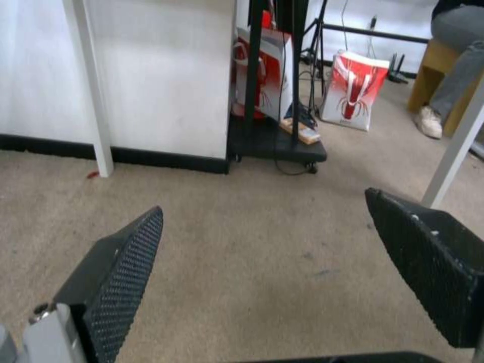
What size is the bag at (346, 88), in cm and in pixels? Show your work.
True size ≈ 26.4 cm
Edges: (329, 84), (376, 96)
Size in pixels = √((376 − 329)² + (96 − 84)²) = 49 px
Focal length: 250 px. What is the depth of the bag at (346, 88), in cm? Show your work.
Depth = focal length × true size ÷ size in pixels = 250 × 26.4 ÷ 49 = 134.7 cm
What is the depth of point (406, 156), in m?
1.30
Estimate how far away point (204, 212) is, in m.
0.81
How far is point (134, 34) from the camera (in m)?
0.77
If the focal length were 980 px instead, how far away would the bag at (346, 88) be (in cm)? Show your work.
Depth = focal length × true size ÷ size in pixels = 980 × 26.4 ÷ 49 = 528.0 cm
